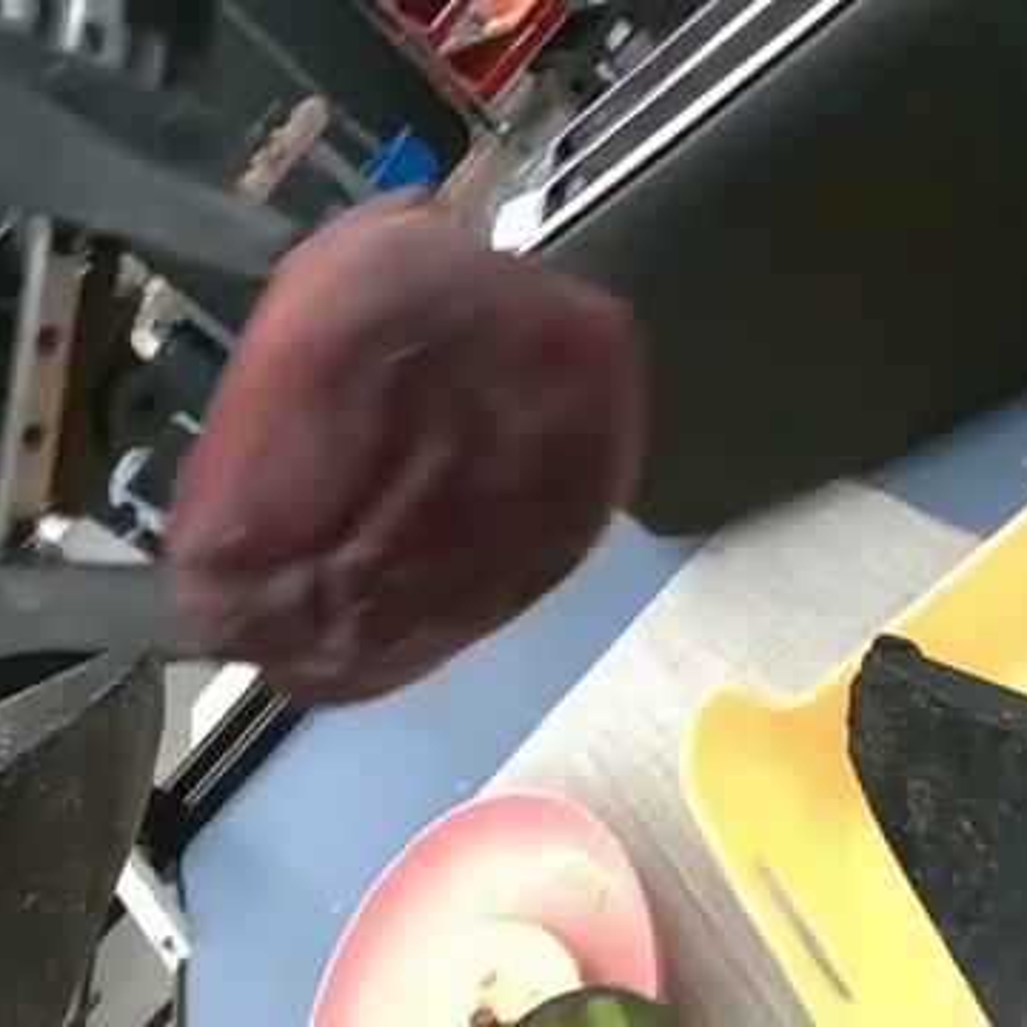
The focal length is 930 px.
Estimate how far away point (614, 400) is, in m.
0.120
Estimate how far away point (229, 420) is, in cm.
12.3
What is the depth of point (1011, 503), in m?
0.343
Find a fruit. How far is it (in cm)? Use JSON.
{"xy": [406, 460], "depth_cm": 11.8}
